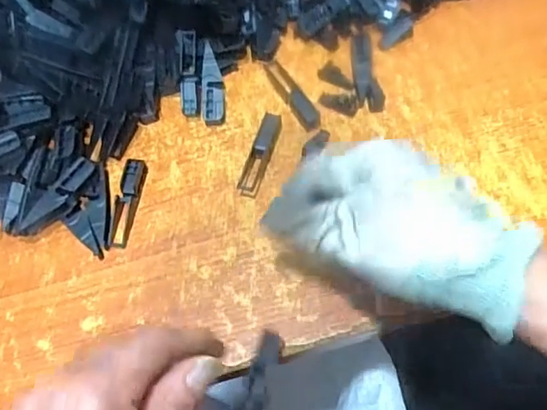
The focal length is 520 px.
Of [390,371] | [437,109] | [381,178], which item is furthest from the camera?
[390,371]

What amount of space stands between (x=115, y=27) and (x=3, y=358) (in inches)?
9.75

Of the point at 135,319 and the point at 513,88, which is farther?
the point at 513,88

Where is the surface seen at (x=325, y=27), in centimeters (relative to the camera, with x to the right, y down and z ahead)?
(4.4, -15.0, 44.1)

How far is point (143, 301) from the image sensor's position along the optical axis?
0.347 metres

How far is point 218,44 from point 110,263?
193mm

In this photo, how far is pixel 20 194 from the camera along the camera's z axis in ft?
1.229

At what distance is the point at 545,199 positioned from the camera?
35.9 cm

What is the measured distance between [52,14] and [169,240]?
0.659 feet

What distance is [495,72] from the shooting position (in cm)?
41.4

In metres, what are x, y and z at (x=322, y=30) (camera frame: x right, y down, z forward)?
(0.042, -0.148, 0.442)

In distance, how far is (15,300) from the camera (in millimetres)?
354

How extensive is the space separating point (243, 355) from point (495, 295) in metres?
0.160

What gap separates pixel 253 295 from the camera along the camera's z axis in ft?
1.127

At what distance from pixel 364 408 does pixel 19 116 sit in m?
0.358

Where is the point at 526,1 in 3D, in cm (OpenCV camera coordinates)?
(21.5, -17.4, 44.6)

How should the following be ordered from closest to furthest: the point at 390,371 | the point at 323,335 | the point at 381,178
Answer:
1. the point at 381,178
2. the point at 323,335
3. the point at 390,371

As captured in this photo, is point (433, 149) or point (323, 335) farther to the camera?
point (433, 149)

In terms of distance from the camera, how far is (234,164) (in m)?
0.390

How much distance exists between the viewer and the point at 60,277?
0.358 meters

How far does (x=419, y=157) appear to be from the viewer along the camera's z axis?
0.863ft

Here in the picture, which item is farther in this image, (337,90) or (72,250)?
(337,90)

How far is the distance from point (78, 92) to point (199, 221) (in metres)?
0.137
